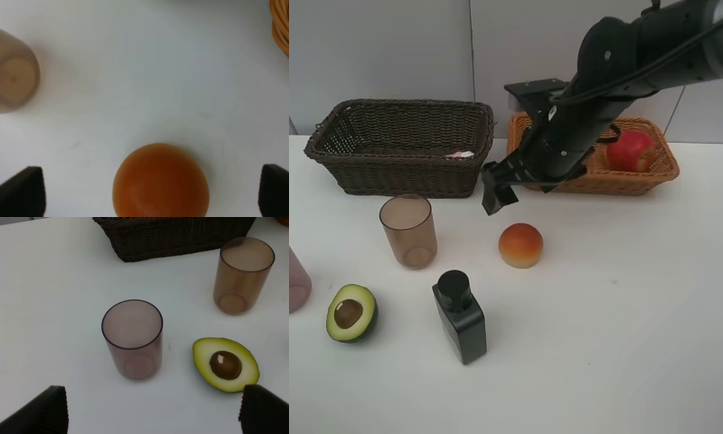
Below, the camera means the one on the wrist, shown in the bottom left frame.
sensor-to-cup at (132,339) distance: 15.6 in
the avocado at (226,364) depth from viewpoint: 13.4 in
gripper opening for the avocado at (226,364): 3.0 in
